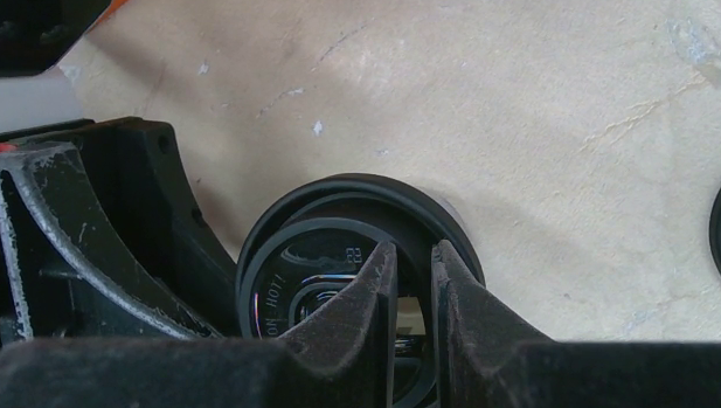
Tell me the distance from the viewpoint to point (245, 128). (Unit: centimeters) 28.0 centimeters
Need depth of point (665, 120) from the camera. (Unit: centimeters) 22.0 centimeters
Assess if point (621, 55) is at a larger distance from the camera than point (319, 104). no
